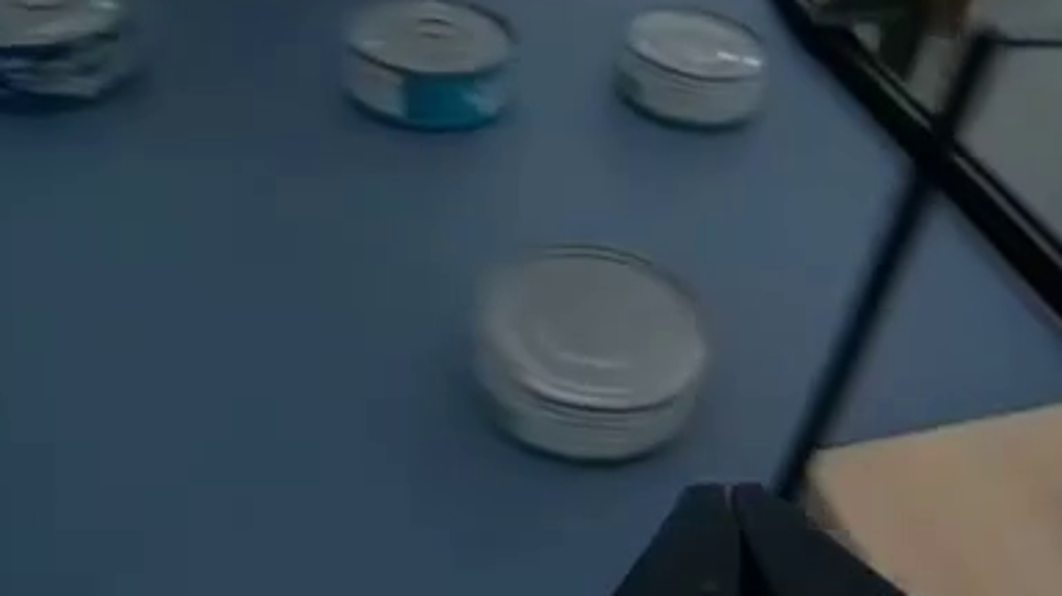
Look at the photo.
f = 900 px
Quick check: width of the blue-labelled tin located at (428, 48)? (in mm) Reply in plain English. I'd estimate 79 mm.
Could you estimate how far the blue-labelled tin located at (428, 48) is from the camera? (in mm) Reply in plain English. Roughly 439 mm from the viewpoint.
